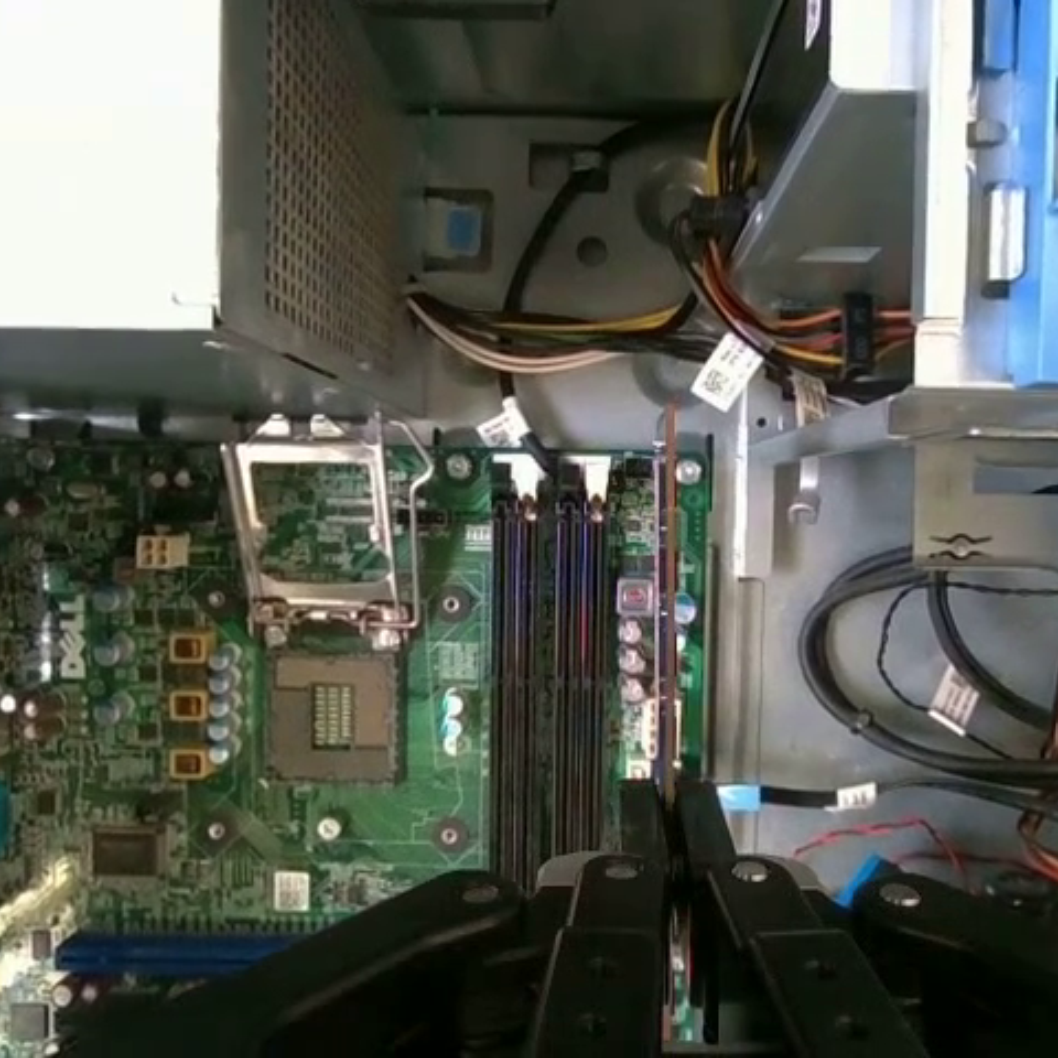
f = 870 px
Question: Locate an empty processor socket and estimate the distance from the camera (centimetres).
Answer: (x=331, y=717), 28 centimetres

